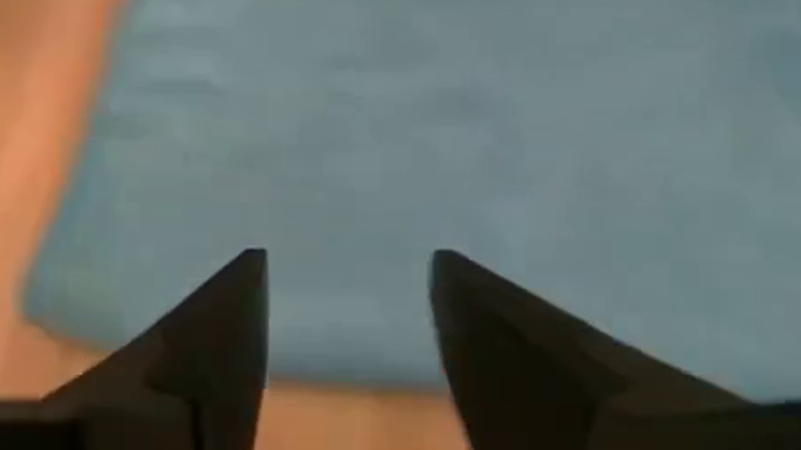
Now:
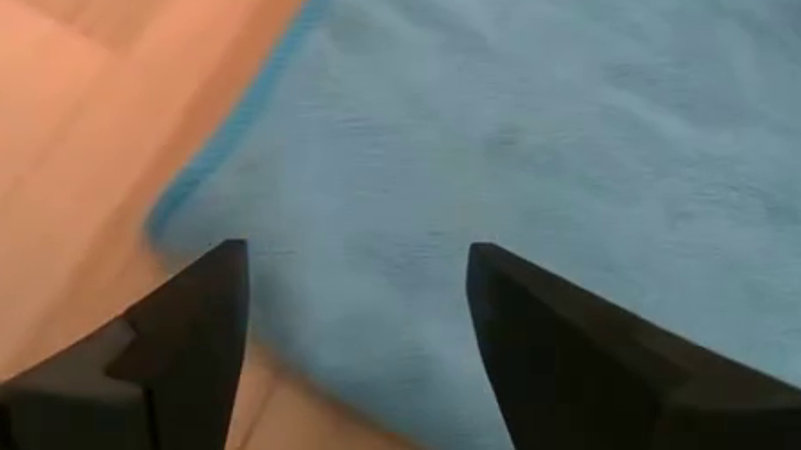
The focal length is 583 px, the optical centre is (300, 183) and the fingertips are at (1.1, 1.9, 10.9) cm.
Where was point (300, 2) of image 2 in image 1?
[86, 121]
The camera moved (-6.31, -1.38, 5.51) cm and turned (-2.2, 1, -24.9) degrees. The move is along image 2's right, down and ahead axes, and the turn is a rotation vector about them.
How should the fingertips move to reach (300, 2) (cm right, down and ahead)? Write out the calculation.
Match in image 1: (86, 121)
Lens distortion: small
With the camera's turn undone = (86, 121) rotated by (2.2, -1, 24.9) degrees = (125, 11)
Shift in x = 125 - 300 = -175 px
Pixels from centre = 125 - 300 = -175 px
Depth = (focal length · move right - pixels from centre · move ahead) / shift = (583 · (-6.31) - (-175) · 5.51) / (-175) = (-3678.73 - (-964.25)) / (-175) = -2714.48 / (-175) = 15.5 cm
Right of the camera = (x - centre x) · depth / focal length = (300 - 300) · 15.5 / 583 = 0.0 cm
Down from the camera = (y - centre y) · depth / focal length = (2 - 183) · 15.5 / 583 = -4.8 cm
Offset = (right, down, depth) - fingertips = (0.0, -4.8, 15.5) - (1.1, 1.9, 10.9) = (-1.1, -6.7, 4.6) cm
Would closing now pinch that exact spot? no
